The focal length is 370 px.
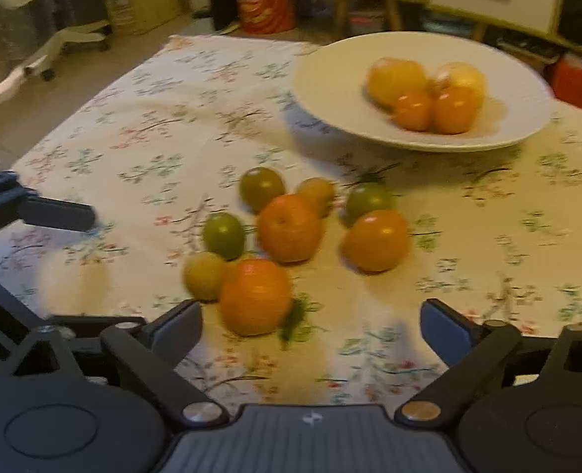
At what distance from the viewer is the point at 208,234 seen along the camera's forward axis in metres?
0.209

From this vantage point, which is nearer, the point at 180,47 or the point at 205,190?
the point at 205,190

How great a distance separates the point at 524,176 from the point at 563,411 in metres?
0.233

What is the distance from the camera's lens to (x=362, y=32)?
3.546 ft

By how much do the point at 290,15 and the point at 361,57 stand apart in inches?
43.55

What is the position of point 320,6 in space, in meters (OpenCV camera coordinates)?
(0.094, -0.788, 1.094)

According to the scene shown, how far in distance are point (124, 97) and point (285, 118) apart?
0.195m

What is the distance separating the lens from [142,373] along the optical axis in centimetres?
6.9

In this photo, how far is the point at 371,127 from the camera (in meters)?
0.252

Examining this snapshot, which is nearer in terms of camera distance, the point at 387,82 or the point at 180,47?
the point at 387,82

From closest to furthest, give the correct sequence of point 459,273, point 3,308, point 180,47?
point 3,308 < point 459,273 < point 180,47

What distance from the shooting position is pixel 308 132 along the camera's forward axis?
11.17 inches

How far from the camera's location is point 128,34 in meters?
1.525

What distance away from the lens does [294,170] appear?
0.264m

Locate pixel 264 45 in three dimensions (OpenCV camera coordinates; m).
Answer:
(-0.035, -0.234, 0.412)

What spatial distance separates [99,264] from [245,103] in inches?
7.21

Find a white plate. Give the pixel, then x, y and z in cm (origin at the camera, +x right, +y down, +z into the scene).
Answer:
[339, 89], at (3.9, -12.2, 29.0)

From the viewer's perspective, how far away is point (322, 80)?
289 mm
